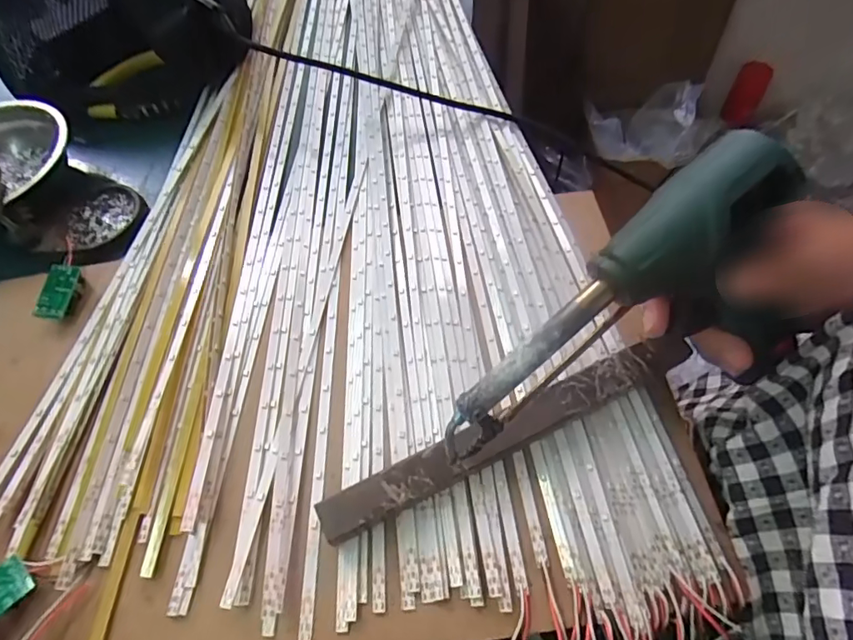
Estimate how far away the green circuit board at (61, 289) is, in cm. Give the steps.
Opposite edges: (72, 265), (49, 319)
Actual size ≈ 4.0 cm
Apparent size = sqrt((72 - 49)^2 + (319 - 265)^2) = 59 px
Focal length ≈ 510 px
Distance = focal length * actual size / apparent size = 510 * 4.0 / 59 = 34.6 cm
